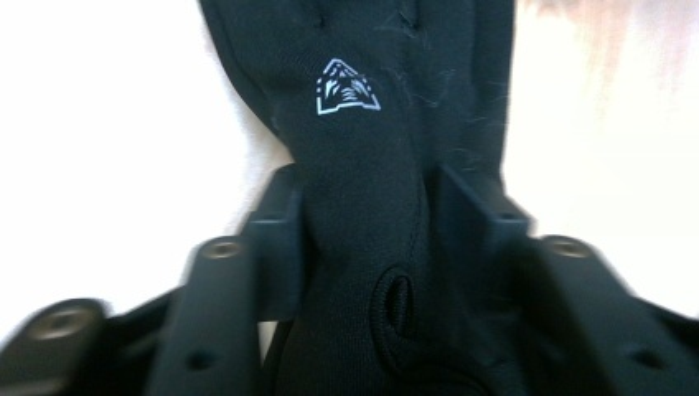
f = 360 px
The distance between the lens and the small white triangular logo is 10 cm.
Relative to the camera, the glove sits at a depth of 9 cm.
